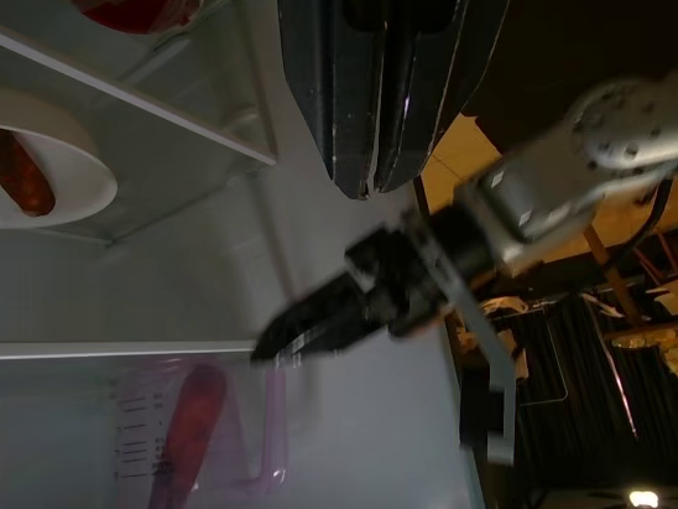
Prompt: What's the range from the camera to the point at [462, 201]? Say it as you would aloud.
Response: twenty-seven centimetres

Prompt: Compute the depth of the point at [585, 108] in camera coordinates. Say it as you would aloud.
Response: twenty-seven centimetres

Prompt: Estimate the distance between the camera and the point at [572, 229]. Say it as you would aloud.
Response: twenty-seven centimetres

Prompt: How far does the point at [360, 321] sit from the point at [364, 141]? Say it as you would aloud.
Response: eighteen centimetres

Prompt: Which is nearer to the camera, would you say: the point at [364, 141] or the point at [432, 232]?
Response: the point at [364, 141]

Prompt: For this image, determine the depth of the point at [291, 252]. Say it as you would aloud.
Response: forty-seven centimetres

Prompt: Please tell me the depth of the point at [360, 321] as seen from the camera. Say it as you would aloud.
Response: twenty-six centimetres

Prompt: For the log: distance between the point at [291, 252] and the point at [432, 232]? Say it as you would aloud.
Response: twenty-three centimetres

